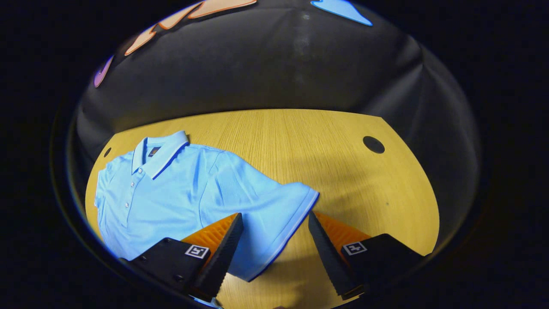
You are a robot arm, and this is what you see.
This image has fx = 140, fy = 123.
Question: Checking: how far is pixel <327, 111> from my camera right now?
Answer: 0.305 metres

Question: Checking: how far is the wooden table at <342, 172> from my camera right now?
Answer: 0.181 metres

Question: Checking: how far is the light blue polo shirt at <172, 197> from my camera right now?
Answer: 0.144 metres

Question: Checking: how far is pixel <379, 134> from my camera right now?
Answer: 0.249 metres

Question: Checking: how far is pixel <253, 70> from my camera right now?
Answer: 0.226 metres

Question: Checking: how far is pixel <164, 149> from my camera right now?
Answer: 0.202 metres

